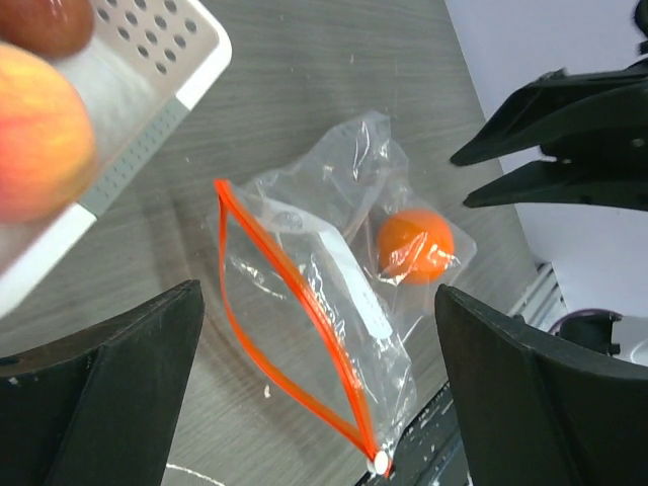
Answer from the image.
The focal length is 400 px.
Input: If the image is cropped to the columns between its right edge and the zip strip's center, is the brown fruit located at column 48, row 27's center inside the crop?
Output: no
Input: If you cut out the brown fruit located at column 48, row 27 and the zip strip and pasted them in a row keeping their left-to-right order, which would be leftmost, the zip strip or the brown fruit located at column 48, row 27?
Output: the brown fruit
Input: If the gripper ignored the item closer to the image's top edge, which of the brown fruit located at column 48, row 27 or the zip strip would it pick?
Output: the zip strip
